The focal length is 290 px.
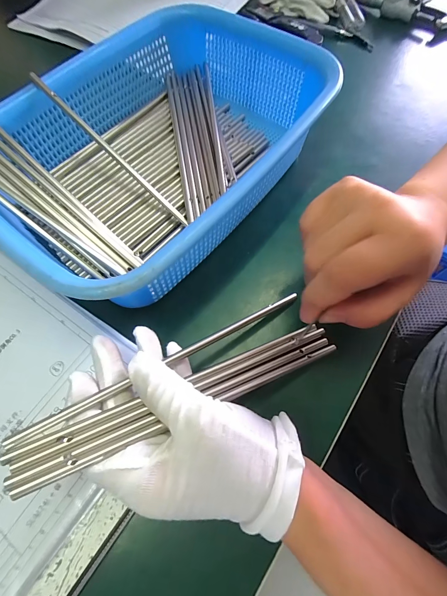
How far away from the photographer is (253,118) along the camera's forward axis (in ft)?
1.035

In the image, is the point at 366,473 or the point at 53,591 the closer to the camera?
the point at 53,591

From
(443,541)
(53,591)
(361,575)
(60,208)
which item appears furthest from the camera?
(443,541)

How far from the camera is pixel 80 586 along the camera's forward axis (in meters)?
0.163

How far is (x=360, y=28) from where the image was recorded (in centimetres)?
37.5

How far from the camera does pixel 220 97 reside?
327 mm

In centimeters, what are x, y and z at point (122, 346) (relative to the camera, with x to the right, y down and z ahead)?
(-7.6, 3.7, 21.6)

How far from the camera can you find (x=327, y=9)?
15.27 inches

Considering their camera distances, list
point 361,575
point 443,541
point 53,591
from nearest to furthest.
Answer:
point 361,575 → point 53,591 → point 443,541

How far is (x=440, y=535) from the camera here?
27.6cm

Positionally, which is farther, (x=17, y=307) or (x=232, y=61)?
(x=232, y=61)

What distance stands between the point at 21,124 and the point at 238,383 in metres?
0.272

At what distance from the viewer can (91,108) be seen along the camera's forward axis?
0.276 meters

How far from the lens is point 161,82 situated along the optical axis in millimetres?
313

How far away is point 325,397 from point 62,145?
0.322 meters

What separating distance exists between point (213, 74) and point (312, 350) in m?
0.311

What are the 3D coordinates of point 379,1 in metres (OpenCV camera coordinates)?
(0.207, -0.393, 0.380)

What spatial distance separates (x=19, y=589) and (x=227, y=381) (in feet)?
0.533

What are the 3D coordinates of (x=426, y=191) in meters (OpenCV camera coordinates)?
(0.136, -0.071, 0.192)

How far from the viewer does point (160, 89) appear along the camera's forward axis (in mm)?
317

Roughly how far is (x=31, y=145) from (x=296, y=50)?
0.810 ft

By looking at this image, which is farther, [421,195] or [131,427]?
[421,195]

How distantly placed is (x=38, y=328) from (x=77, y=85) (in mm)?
217
